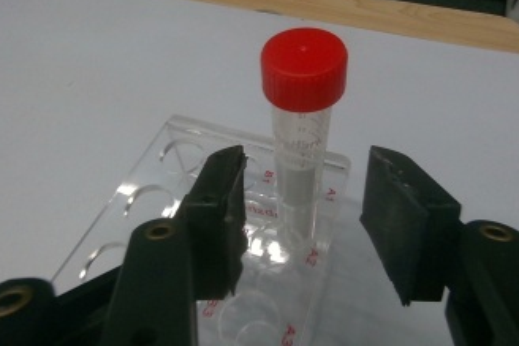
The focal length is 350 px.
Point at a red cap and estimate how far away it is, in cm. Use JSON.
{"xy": [303, 56], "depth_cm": 7.9}
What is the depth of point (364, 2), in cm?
37.0
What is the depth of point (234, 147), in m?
0.10
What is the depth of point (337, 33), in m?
0.30
